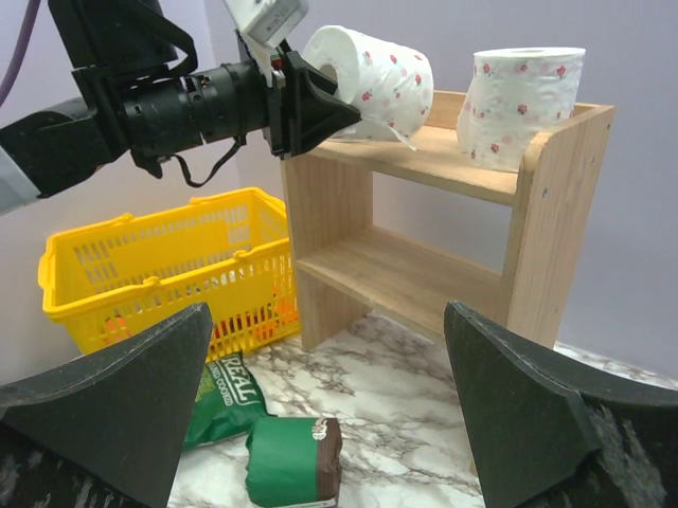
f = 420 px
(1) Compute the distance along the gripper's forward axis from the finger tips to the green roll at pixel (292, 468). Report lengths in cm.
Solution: 5.0 centimeters
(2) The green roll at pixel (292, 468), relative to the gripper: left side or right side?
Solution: left
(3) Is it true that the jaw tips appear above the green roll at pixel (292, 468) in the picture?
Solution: yes
